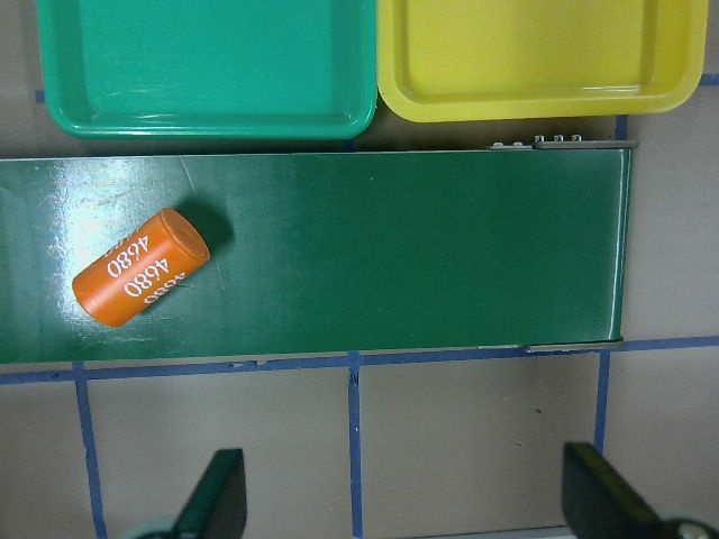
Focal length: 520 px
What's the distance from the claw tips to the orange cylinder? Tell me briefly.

Estimated at 24.8 cm.

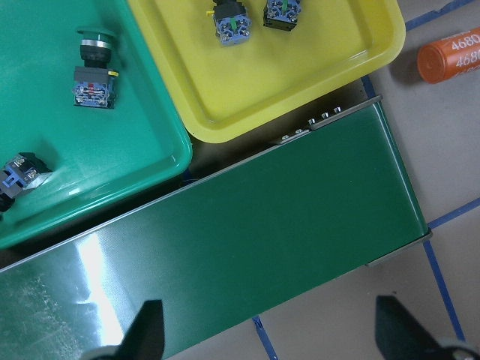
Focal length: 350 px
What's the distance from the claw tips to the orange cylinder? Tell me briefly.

Estimated at 34.9 cm.

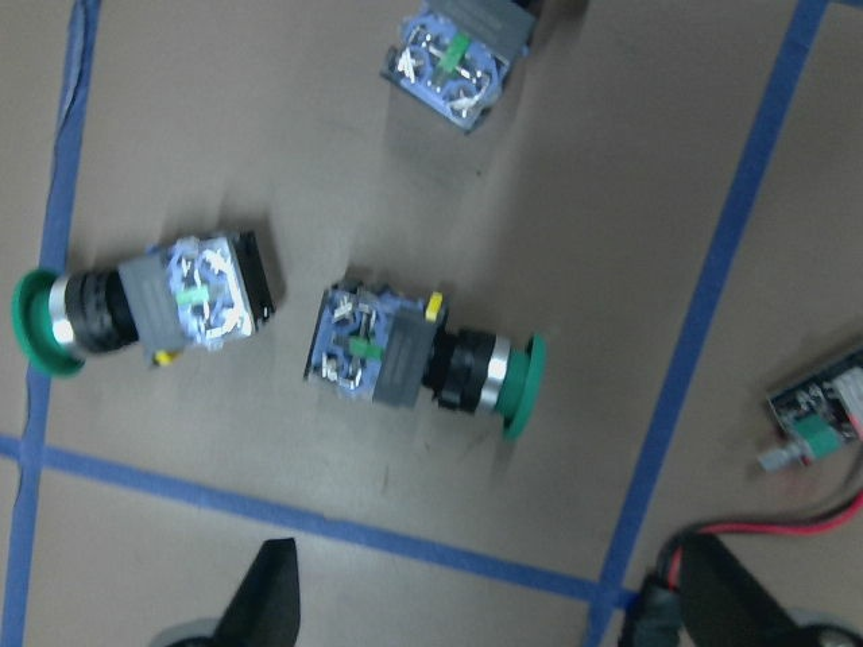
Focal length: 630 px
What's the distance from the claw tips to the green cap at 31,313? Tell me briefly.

Estimated at 16.8 cm.

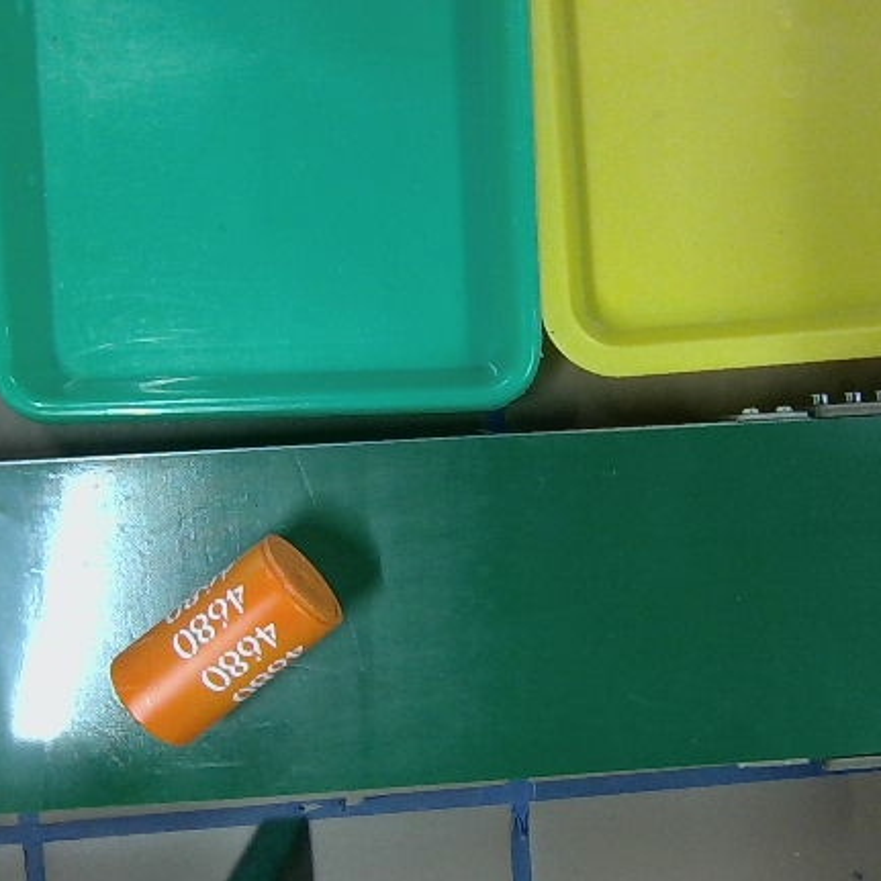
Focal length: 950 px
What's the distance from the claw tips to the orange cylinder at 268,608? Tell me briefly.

Estimated at 23.9 cm.

